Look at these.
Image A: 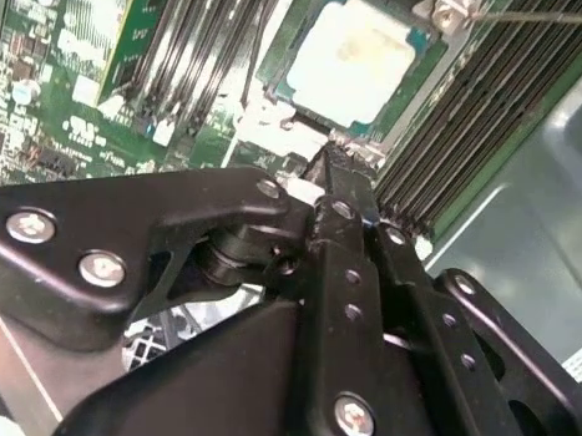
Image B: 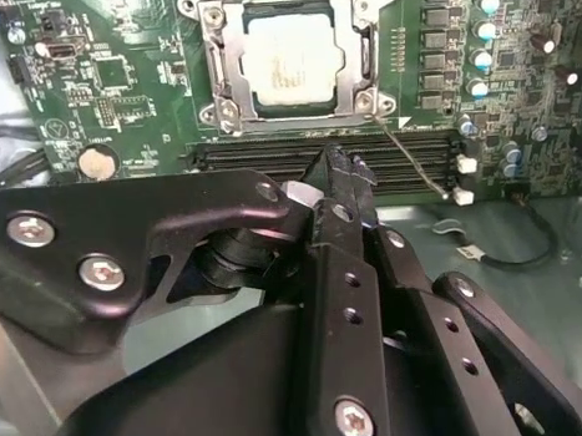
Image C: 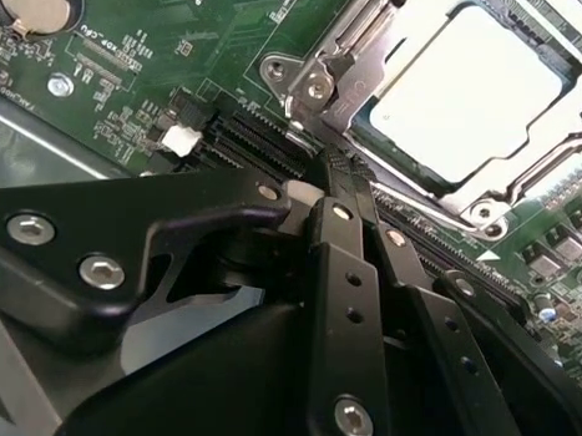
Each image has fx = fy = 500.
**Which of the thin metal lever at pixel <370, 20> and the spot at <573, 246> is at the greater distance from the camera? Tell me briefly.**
It's the spot at <573, 246>.

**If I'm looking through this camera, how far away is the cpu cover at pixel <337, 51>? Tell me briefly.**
Approximately 13.6 centimetres.

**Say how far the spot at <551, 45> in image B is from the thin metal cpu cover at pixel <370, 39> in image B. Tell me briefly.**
About 8.3 centimetres apart.

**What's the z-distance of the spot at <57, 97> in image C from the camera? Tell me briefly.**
The spot at <57, 97> in image C sits about 16.0 centimetres away.

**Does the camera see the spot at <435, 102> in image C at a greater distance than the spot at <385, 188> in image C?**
No

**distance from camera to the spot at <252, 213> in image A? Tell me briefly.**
Around 10.5 centimetres.

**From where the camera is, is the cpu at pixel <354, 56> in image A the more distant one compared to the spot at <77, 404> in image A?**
Yes

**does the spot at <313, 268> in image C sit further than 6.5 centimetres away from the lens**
Yes

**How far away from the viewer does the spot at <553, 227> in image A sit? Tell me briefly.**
About 19.1 centimetres.

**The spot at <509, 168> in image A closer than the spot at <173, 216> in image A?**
No

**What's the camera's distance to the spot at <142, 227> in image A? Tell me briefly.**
Looks like 8.3 centimetres.

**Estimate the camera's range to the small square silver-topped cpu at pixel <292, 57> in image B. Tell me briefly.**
23.4 centimetres from the camera.

